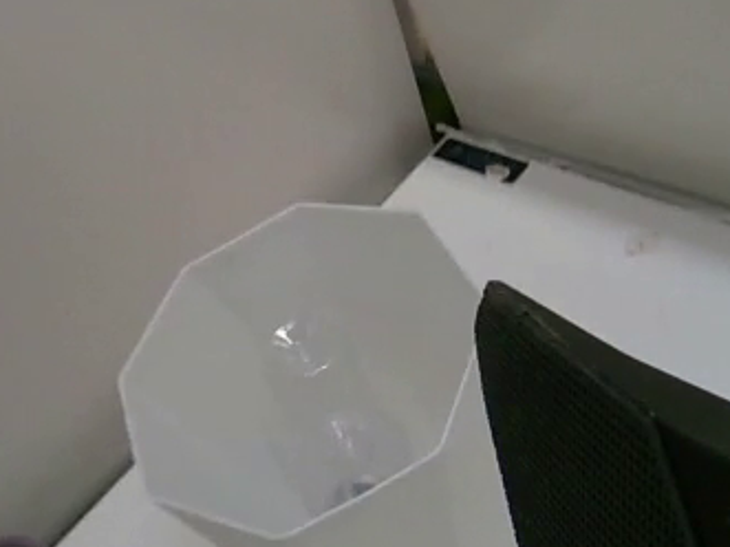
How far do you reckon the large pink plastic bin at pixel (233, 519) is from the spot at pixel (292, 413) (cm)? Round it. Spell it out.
no large pink plastic bin in this image
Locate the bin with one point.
(318, 545)
